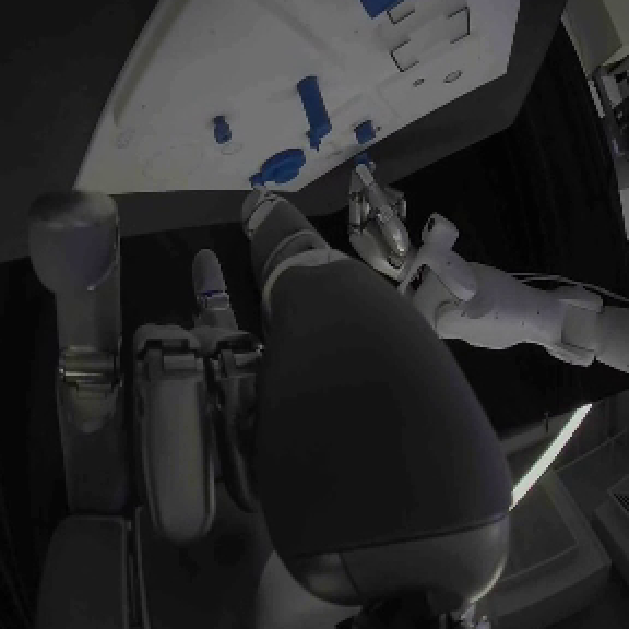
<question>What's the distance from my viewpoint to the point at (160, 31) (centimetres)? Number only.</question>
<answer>11.5</answer>
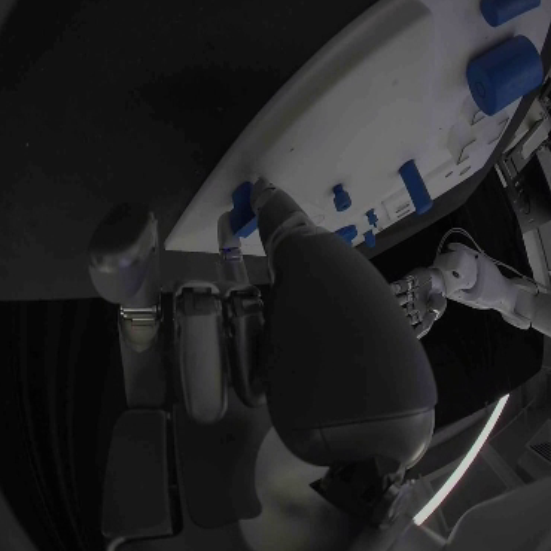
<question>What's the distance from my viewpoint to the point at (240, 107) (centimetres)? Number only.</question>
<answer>10.4</answer>
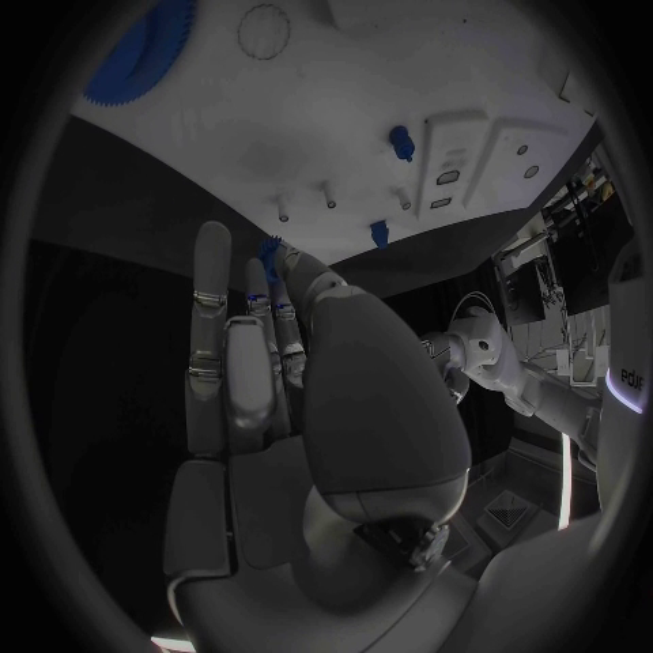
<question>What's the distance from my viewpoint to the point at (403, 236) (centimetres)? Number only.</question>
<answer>23.4</answer>
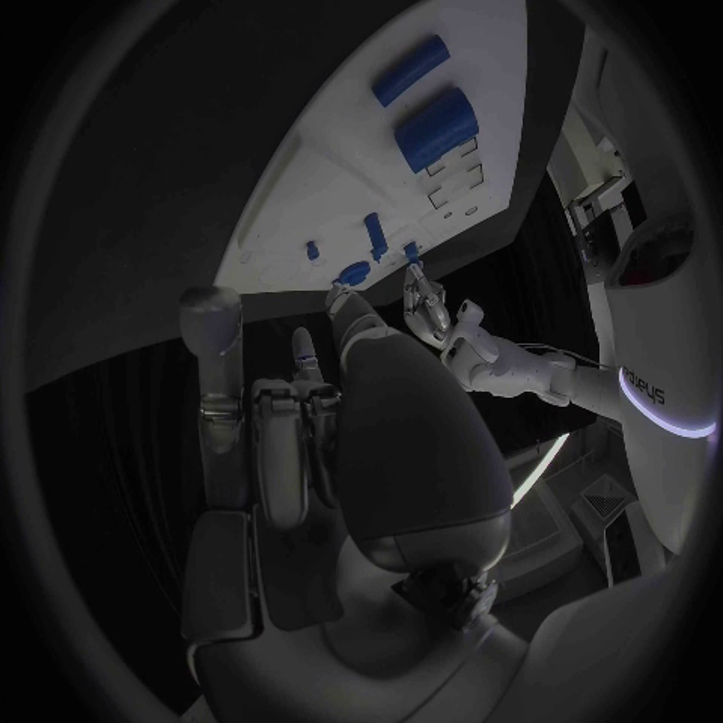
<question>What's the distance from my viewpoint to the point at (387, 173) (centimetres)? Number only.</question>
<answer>17.0</answer>
